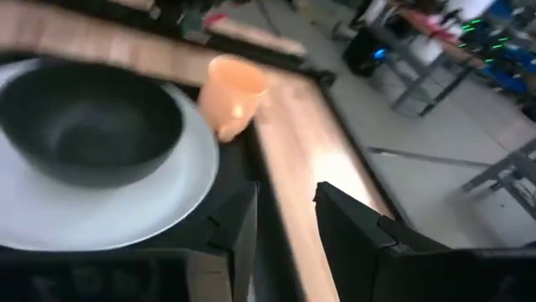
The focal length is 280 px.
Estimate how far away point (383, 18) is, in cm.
364.5
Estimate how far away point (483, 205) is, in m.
2.434
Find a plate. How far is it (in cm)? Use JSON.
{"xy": [126, 209], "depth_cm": 27.2}
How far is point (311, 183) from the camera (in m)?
0.431
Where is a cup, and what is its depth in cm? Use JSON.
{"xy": [233, 92], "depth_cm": 35.5}
